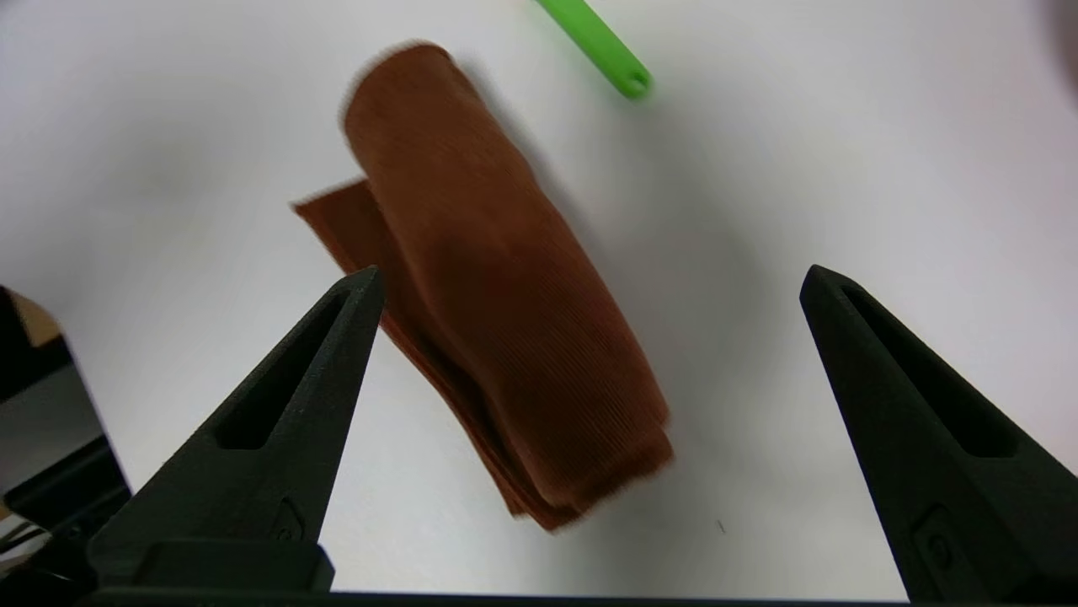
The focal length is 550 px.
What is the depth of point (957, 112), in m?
0.23
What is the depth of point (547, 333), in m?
0.17
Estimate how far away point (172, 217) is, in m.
0.25
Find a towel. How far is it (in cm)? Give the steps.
Pixel: (503, 321)
Endpoints: (350, 101), (624, 485)
Size in the image = sqrt((624 - 350)^2 + (485 - 101)^2) = 472 px
True size: about 16.1 cm
Depth = focal length * true size / size in the image = 550 * 16.1 / 472 = 18.8 cm
